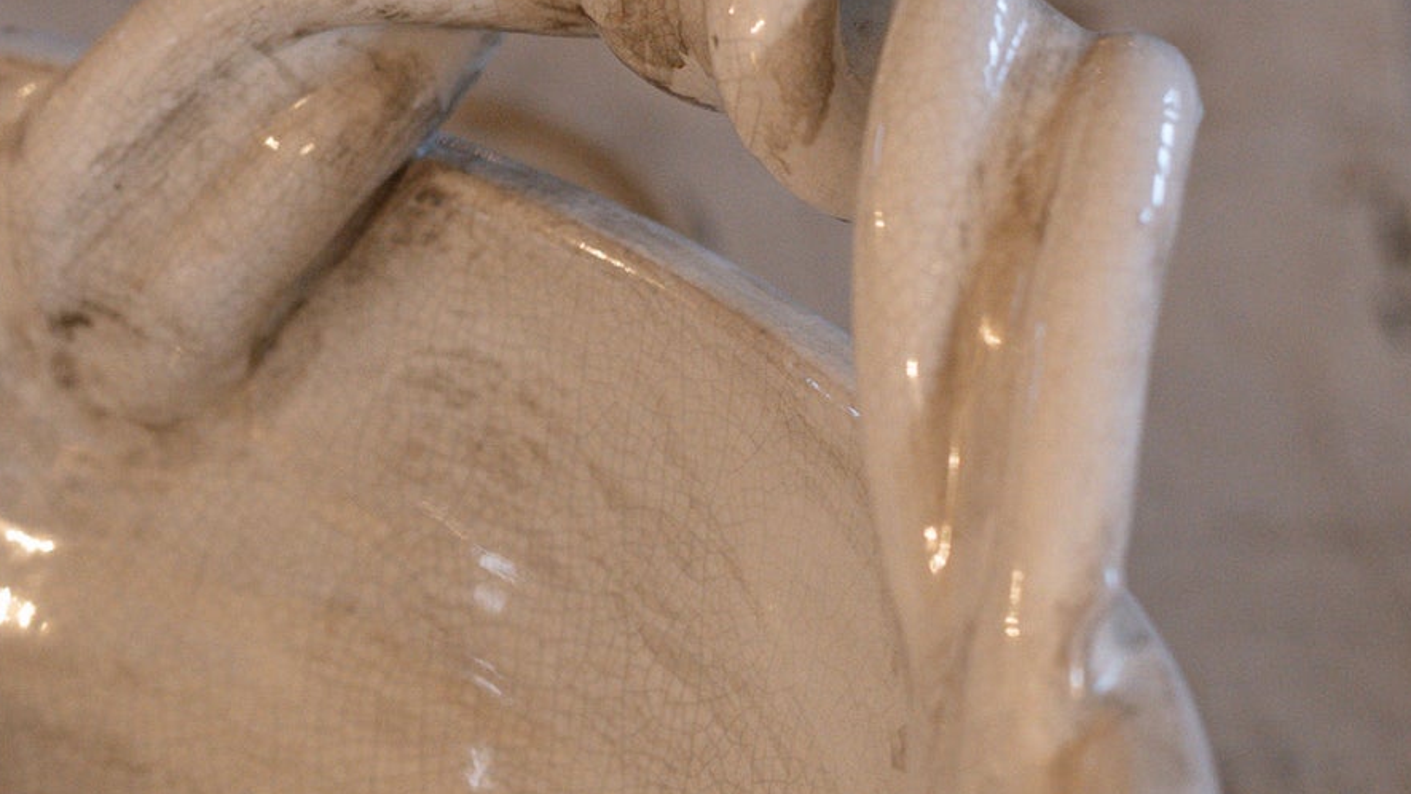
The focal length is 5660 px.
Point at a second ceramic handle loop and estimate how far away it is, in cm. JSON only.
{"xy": [719, 18], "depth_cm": 49.1}
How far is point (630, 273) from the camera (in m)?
0.53
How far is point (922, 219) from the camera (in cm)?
47.1
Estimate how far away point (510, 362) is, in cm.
54.6
